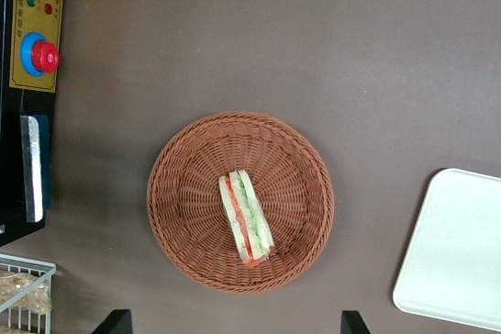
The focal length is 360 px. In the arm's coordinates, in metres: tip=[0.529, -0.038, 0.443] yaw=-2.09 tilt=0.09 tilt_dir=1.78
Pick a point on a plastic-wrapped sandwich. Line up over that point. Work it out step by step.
Plastic-wrapped sandwich: pixel (250, 227)
Spot straight below the gripper: (274, 174)
Error right in the image ≈ -0.033 m
Error up in the image ≈ -0.064 m
Image right, in the arm's axes = (cos(yaw), sin(yaw)) = (cos(-2.09), sin(-2.09)) = (-0.496, -0.868)
Image up, in the arm's axes = (-sin(yaw), cos(yaw)) = (0.868, -0.496)
Move = error right × image right + error up × image up = -0.033 × (-0.496, -0.868) + (-0.064) × (0.868, -0.496) = (-0.039, 0.060) m
New position = tip + move = (0.529, -0.038) + (-0.039, 0.060) = (0.490, 0.022) m
Length of the move = √((-0.039)² + 0.060²) = 0.072 m
Lined up before the move (within 0.02 m)? 0.072 ≥ 0.02, so no
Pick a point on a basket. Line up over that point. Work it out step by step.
Basket: pixel (219, 144)
Spot straight below the gripper: (274, 174)
Error right in the image ≈ -0.088 m
Error up in the image ≈ 0.049 m
Image right, in the arm's axes = (cos(yaw), sin(yaw)) = (cos(-2.09), sin(-2.09)) = (-0.496, -0.868)
Image up, in the arm's axes = (-sin(yaw), cos(yaw)) = (0.868, -0.496)
Move = error right × image right + error up × image up = -0.088 × (-0.496, -0.868) + 0.049 × (0.868, -0.496) = (0.086, 0.052) m
New position = tip + move = (0.529, -0.038) + (0.086, 0.052) = (0.615, 0.014) m
Length of the move = √(0.086² + 0.052²) = 0.100 m
Lined up before the move (within 0.02 m)? 0.100 ≥ 0.02, so no
